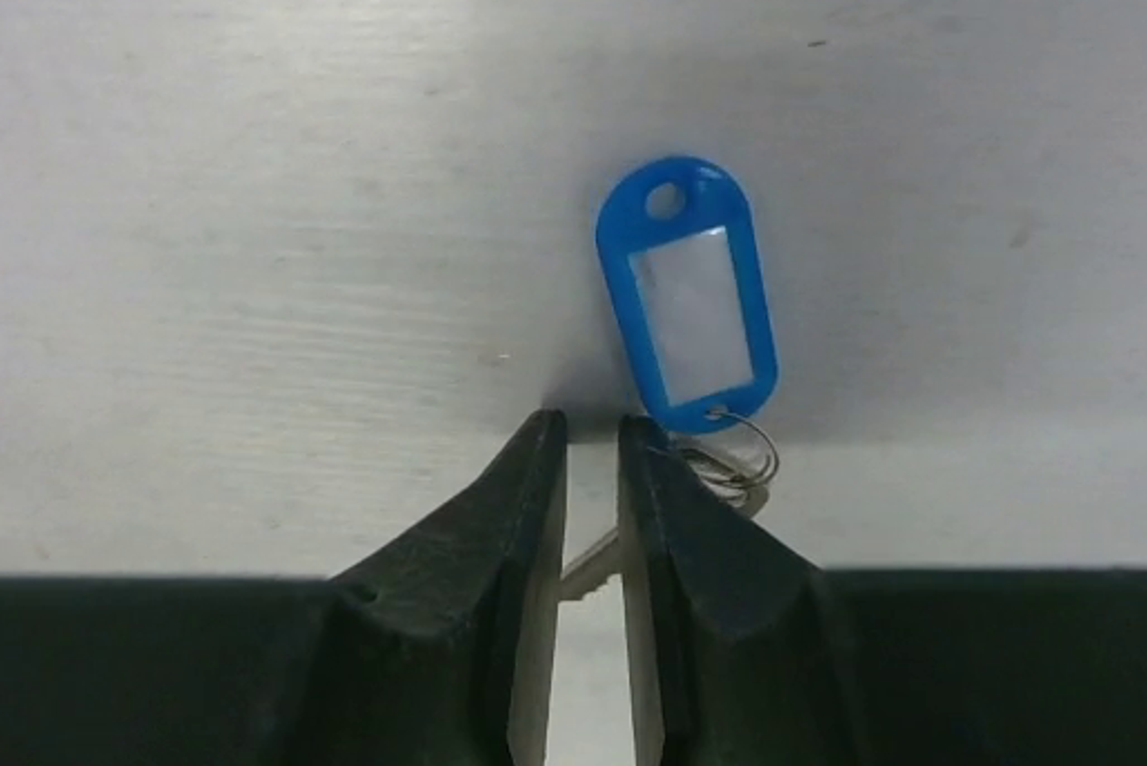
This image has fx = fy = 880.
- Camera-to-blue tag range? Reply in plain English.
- 5.2 inches, roughly.
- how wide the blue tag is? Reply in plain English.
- 0.9 inches wide.
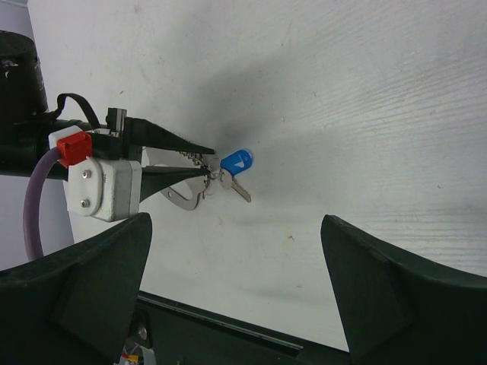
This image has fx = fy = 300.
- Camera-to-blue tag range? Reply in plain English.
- 12.8 inches, roughly.
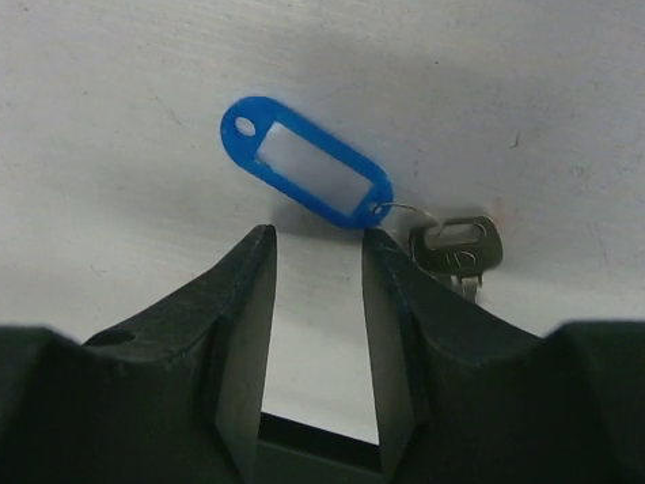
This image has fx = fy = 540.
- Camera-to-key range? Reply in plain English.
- 5.8 inches, roughly.
